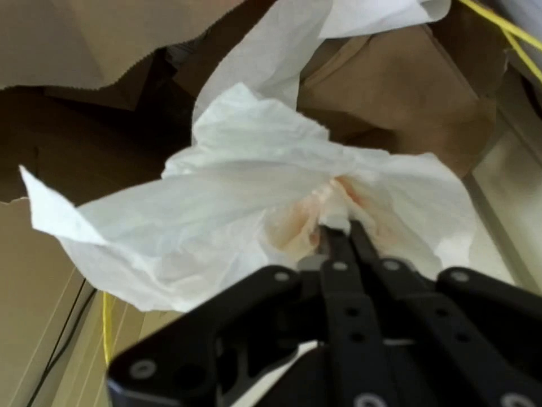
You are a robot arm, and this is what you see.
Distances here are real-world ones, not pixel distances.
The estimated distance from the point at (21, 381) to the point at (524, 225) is 1.24m.
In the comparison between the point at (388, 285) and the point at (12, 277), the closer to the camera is the point at (388, 285).
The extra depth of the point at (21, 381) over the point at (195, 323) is 1.00m.
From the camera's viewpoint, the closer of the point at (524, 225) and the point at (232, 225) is the point at (232, 225).
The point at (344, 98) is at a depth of 0.35m.
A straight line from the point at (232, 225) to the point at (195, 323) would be 0.07m long.
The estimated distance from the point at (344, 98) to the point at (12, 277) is 1.22m.
